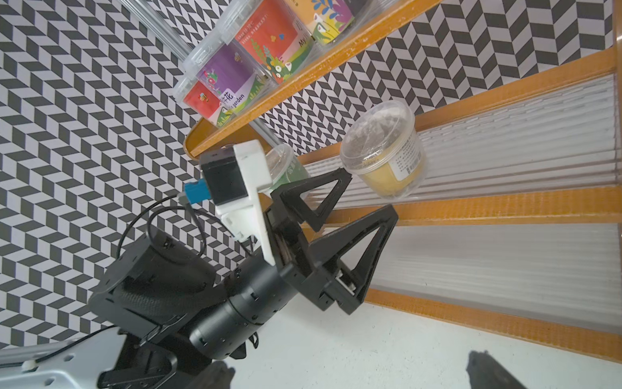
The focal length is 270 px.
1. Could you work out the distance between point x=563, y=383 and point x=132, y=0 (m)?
That's roughly 0.961 m.
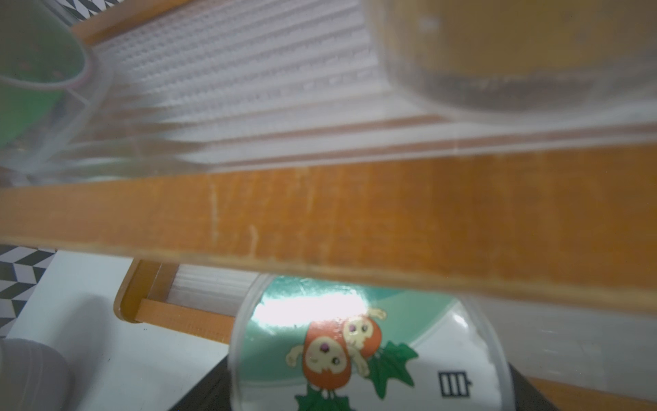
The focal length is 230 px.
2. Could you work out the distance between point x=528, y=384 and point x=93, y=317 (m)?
That's roughly 0.409 m.
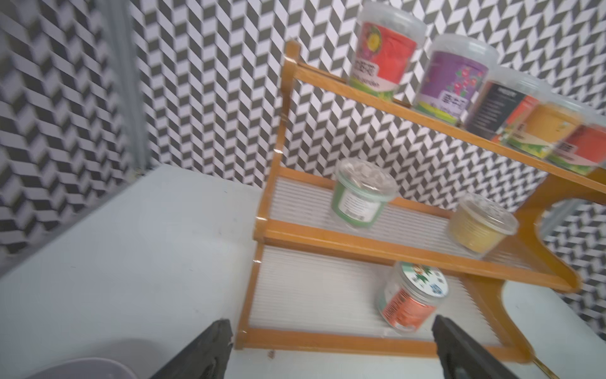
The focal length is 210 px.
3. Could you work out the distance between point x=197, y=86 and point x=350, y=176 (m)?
That's roughly 0.428 m.
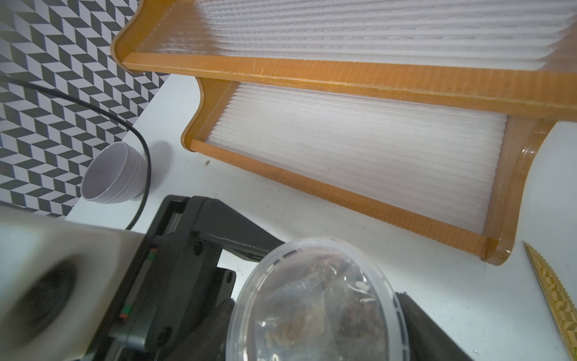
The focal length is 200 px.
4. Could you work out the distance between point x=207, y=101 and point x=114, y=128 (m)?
That's roughly 0.351 m.
